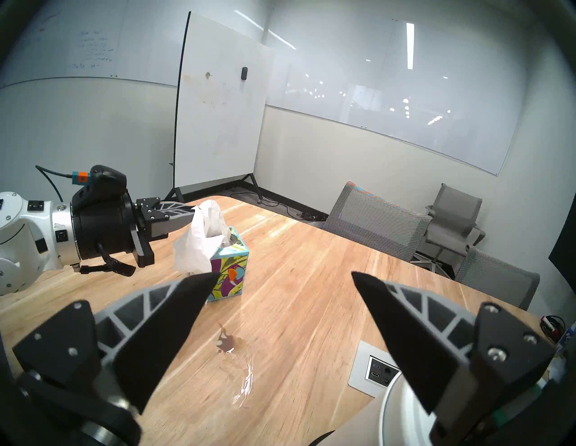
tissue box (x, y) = (230, 274)
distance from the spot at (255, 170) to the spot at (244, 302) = 105.0 in
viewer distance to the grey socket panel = 15.9 in
